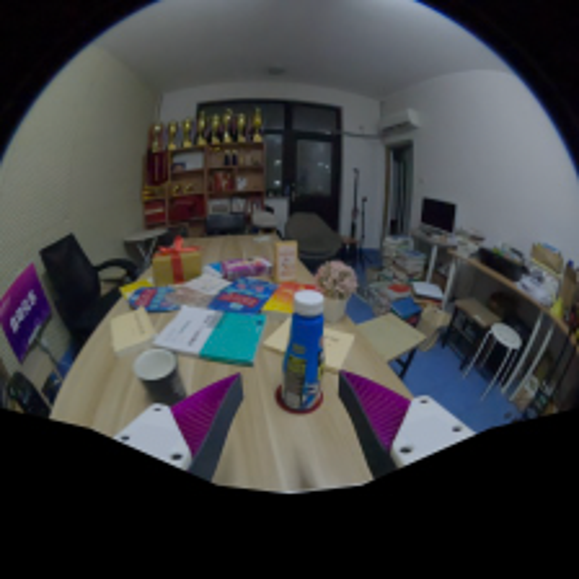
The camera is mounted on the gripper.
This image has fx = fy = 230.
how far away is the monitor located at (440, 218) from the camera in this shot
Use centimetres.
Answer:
214
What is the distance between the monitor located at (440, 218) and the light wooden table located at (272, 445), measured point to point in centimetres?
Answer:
280
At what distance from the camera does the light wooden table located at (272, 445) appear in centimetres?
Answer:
29
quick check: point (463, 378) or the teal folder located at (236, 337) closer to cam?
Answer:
teal folder located at (236, 337)
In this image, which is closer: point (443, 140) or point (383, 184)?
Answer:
point (443, 140)
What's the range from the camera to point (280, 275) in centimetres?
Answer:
87
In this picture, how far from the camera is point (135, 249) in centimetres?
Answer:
256
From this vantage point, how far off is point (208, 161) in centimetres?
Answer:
263
